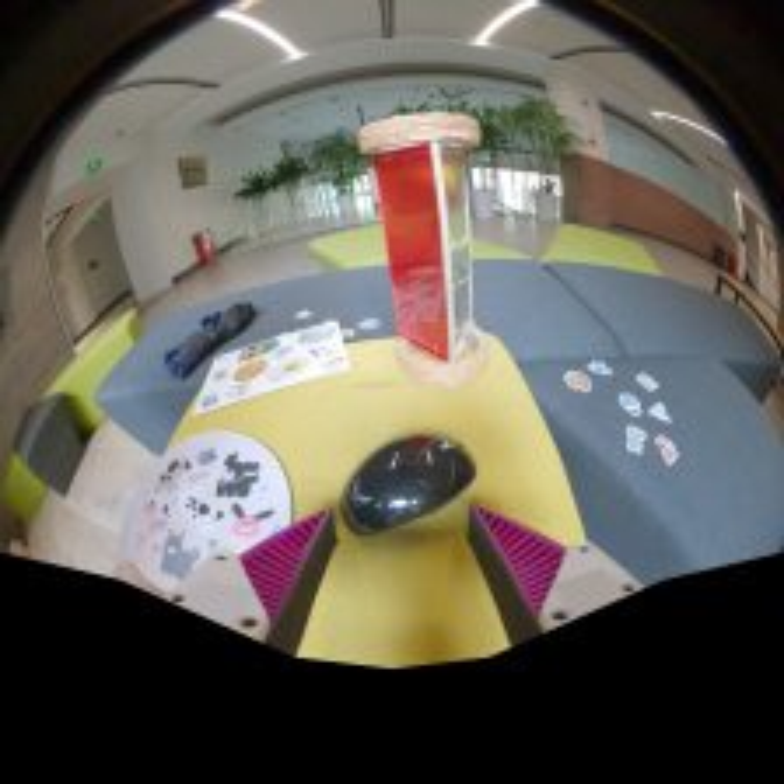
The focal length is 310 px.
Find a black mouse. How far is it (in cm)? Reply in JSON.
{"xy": [411, 477], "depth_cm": 19.1}
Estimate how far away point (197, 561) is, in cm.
17.7
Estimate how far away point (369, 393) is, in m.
0.316
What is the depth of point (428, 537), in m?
0.192
